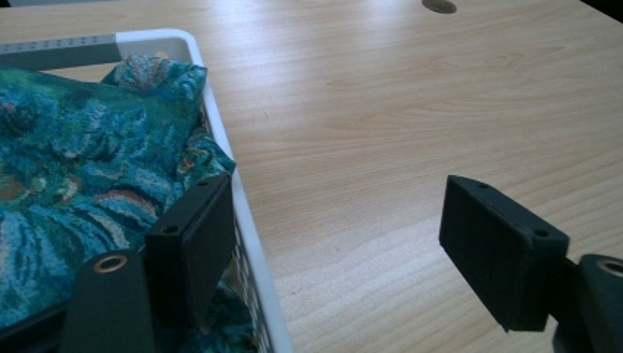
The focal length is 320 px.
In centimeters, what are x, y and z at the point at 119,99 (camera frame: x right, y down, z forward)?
(-8.2, -3.3, 13.6)

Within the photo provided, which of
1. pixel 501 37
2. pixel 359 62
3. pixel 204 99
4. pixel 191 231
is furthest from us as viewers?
pixel 501 37

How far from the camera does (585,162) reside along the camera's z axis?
27.4cm

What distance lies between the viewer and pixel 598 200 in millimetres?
249

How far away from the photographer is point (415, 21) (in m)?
0.41

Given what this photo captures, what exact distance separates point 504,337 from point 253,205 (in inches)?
6.72

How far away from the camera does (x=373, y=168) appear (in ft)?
0.81

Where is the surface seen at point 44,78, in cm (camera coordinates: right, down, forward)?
(-11.2, -4.1, 13.3)

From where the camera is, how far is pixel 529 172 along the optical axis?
0.26 metres

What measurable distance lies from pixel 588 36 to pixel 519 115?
0.25m

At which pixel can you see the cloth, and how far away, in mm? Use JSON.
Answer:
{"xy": [74, 169], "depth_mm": 130}

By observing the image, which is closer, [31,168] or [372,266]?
[31,168]

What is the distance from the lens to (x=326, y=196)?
22.8cm

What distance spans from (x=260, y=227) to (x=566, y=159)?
0.27 meters

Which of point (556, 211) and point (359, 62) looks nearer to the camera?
point (556, 211)

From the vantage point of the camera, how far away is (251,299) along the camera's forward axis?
12.0cm

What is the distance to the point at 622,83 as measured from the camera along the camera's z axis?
1.184ft

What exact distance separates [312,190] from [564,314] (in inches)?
6.87
